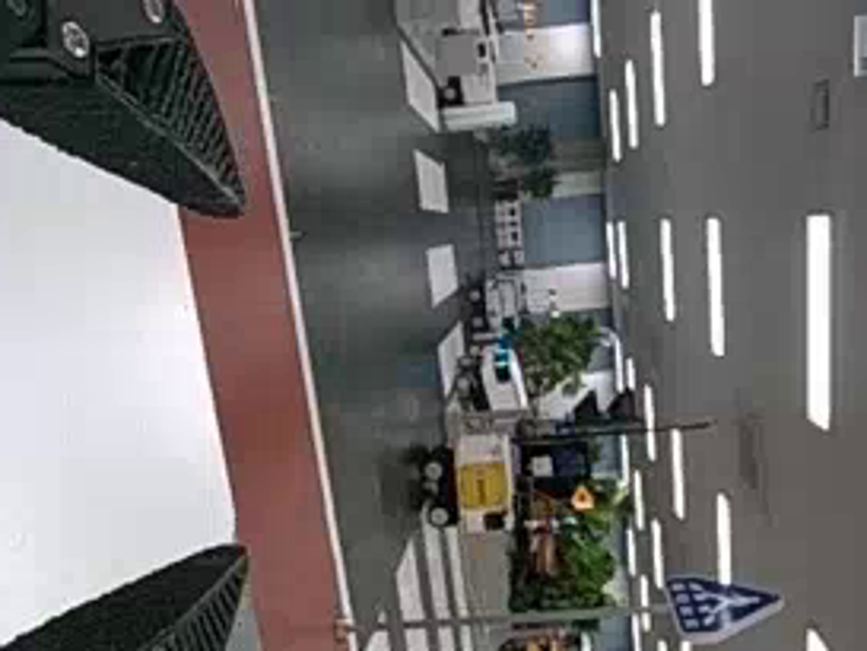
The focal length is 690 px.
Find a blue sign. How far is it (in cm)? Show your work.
Location: (716, 611)
Edges: (671, 609), (776, 609)
Size in the image = 776 - 671 = 105 px
Real size ≈ 43.7 cm
Depth = focal length * real size / size in the image = 690 * 43.7 / 105 = 287.2 cm
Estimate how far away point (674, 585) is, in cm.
322.7
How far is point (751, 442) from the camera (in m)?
5.632
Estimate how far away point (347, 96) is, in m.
4.308
